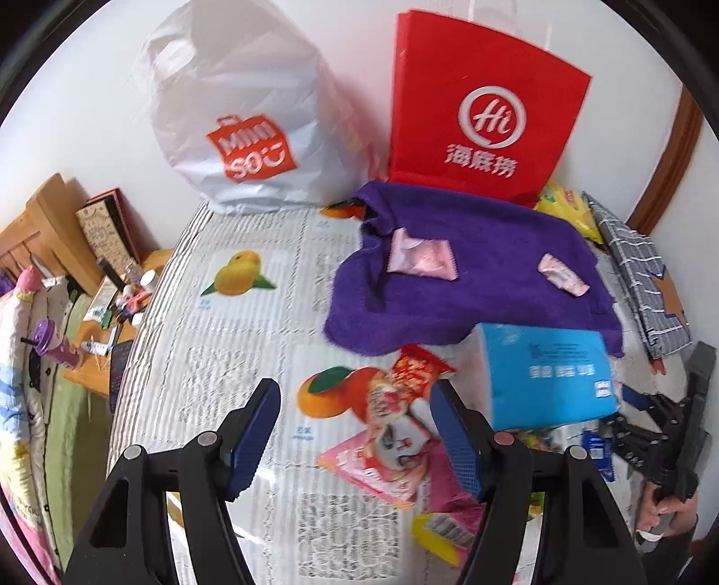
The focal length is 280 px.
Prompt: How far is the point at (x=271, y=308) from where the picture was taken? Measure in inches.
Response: 10.6 in

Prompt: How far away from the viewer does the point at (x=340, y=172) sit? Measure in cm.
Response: 30.7 cm

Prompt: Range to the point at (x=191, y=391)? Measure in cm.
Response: 21.7 cm

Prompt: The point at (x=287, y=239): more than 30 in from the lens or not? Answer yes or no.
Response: No

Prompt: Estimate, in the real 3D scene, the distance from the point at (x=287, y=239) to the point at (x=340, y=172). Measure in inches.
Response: 4.1 in

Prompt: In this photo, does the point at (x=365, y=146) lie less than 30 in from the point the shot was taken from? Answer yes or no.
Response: Yes

